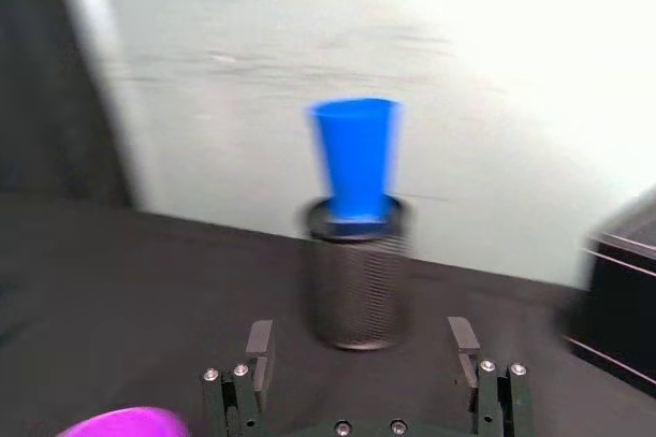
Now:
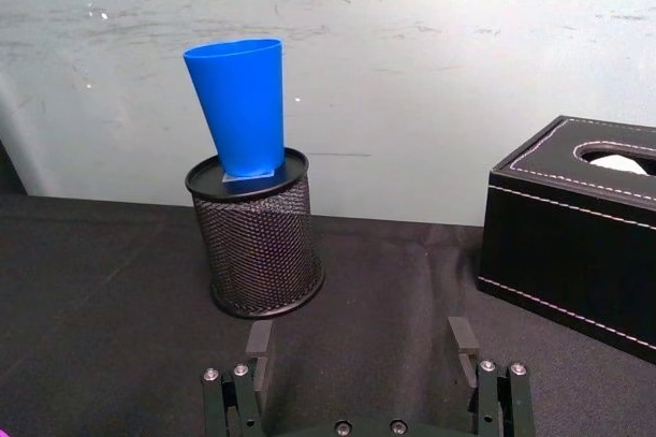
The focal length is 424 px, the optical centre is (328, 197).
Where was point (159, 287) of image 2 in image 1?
[261, 308]
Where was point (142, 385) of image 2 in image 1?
hidden
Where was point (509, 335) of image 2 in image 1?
[603, 406]
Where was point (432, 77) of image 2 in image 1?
[529, 130]
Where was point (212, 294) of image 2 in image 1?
[308, 322]
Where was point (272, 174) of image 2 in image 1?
[377, 220]
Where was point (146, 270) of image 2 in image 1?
[250, 291]
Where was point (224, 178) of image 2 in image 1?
[333, 219]
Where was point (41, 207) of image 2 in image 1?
[162, 223]
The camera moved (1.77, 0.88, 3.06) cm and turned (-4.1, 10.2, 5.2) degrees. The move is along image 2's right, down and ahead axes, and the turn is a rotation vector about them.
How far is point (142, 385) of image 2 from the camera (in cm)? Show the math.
Same point in image 1: hidden, so can't triangulate
Depth by eye ≈ 25.6 cm
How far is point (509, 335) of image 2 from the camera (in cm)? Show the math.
Same point in image 1: (603, 406)
Lens distortion: small
Corrected for the turn = (603, 406) rotated by (4.1, -10.2, -5.2) degrees = (514, 333)
Shift in x = 514 − 509 = 5 px, too small to triangulate
Depth by eye ≈ 26.5 cm
